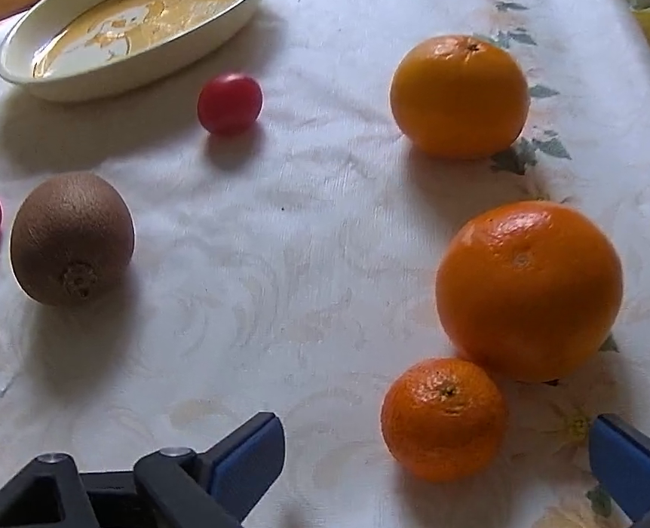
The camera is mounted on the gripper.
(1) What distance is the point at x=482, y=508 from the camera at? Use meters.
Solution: ~0.145 m
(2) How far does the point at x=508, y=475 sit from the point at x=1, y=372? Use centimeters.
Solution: ~19.4 cm
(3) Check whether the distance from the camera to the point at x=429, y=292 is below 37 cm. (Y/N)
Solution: Y
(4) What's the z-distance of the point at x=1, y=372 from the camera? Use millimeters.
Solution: ~199 mm
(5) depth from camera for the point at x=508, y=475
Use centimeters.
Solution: ~14.9 cm
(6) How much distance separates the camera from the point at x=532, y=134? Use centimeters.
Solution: ~23.9 cm
